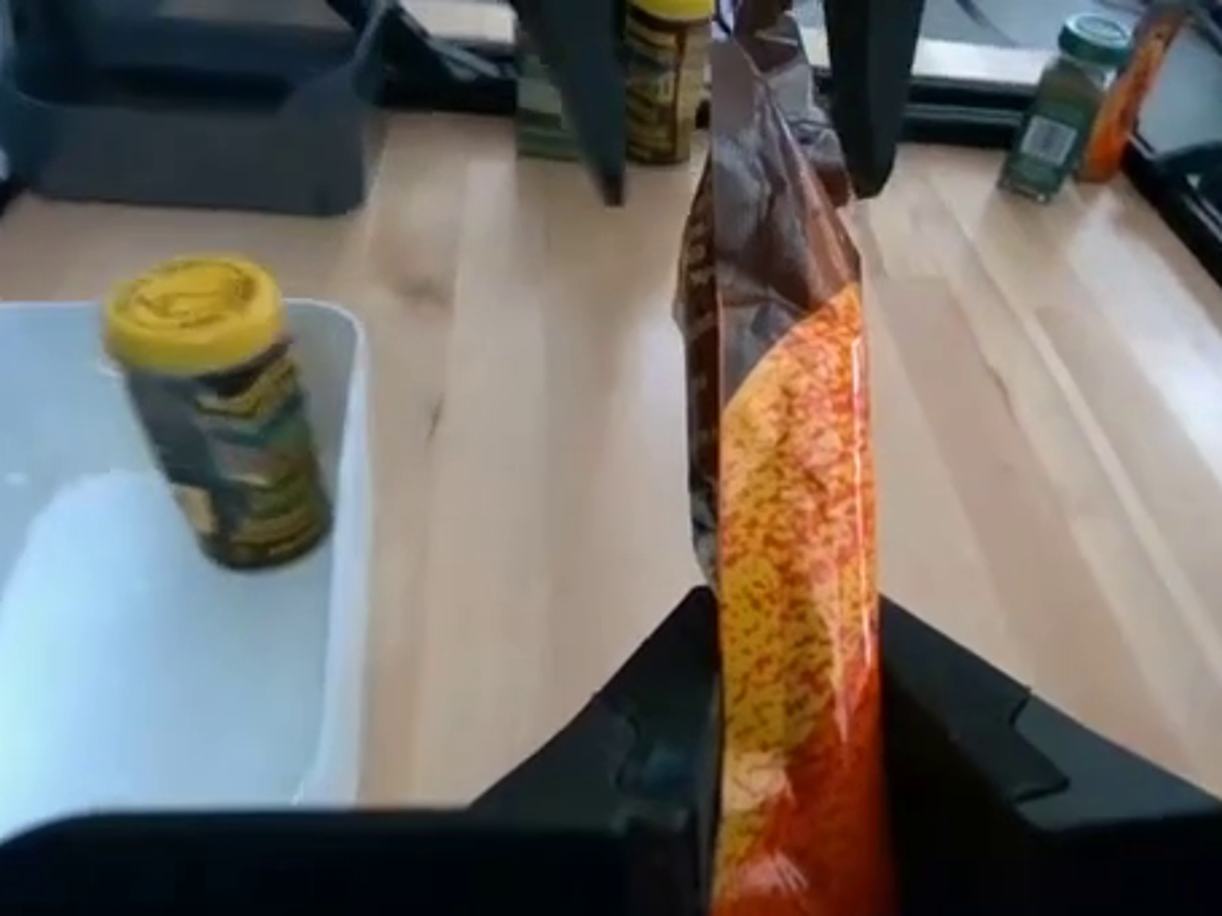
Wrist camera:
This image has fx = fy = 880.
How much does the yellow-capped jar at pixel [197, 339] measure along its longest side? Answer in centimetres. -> 11.4 centimetres
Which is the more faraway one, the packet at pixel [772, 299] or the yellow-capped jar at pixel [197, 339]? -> The yellow-capped jar
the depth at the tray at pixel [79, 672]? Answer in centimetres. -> 29.4 centimetres
